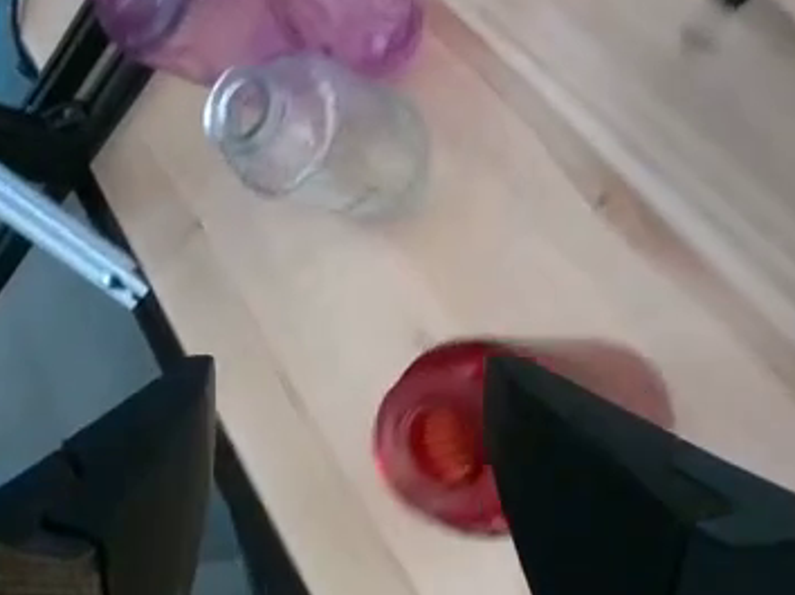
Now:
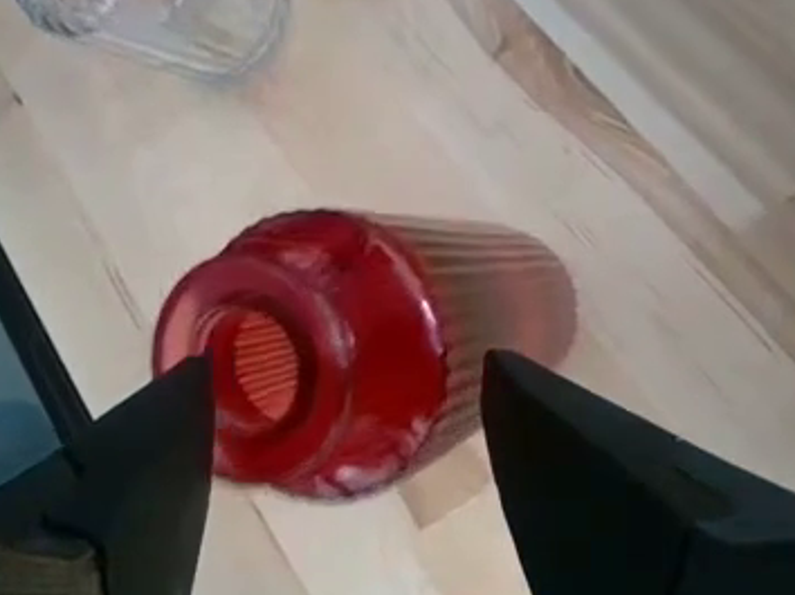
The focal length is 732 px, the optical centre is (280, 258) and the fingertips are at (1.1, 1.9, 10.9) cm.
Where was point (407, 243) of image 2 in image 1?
[539, 356]
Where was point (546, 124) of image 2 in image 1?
[640, 261]
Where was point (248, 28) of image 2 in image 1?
[397, 183]
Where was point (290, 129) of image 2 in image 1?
[428, 259]
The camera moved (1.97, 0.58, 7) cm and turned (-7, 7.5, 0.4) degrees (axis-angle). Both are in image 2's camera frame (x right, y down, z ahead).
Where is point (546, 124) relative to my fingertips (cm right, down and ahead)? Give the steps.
Same point in image 1: (640, 261)
Lens distortion: small
Without the rotation = (640, 261) rotated by (7, -7.5, -0.4) degrees = (529, 171)
Disparity in y = 171 - 124 = 47 px
Pixels from centre = 171 - 258 = -87 px
Depth = (focal length * move down - pixels from centre * move ahead) / disparity = (732 * 0.58 - (-87) * 7) / 47 = (424.56 - (-609)) / 47 = 1033.56 / 47 = 22.0 cm
Right of the camera = (x - centre x) * depth / focal length = (546 - 280) * 22.0 / 732 = 8.0 cm
Down from the camera = (y - centre y) * depth / focal length = (124 - 258) * 22.0 / 732 = -4.0 cm
Offset = (right, down, depth) - fingertips = (8.0, -4.0, 22.0) - (1.1, 1.9, 10.9) = (6.9, -5.9, 11.1) cm
Is that point where the fingertips would close? no
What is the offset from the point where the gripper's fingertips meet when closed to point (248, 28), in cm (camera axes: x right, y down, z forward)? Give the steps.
Same point in image 1: (397, 183)
Lens distortion: small
Without the rotation = (397, 183) rotated by (7, -7.5, -0.4) degrees = (301, 92)
Disparity in y = 92 - 28 = 64 px
Pixels from centre = 92 - 258 = -166 px
Depth = (focal length * move down - pixels from centre * move ahead) / disparity = (732 * 0.58 - (-166) * 7) / 64 = (424.56 - (-1162)) / 64 = 1586.56 / 64 = 24.8 cm
Right of the camera = (x - centre x) * depth / focal length = (248 - 280) * 24.8 / 732 = -1.1 cm
Down from the camera = (y - centre y) * depth / focal length = (28 - 258) * 24.8 / 732 = -7.8 cm
Offset = (right, down, depth) - fingertips = (-1.1, -7.8, 24.8) - (1.1, 1.9, 10.9) = (-2.2, -9.7, 13.9) cm
Is that point where the fingertips would close? no
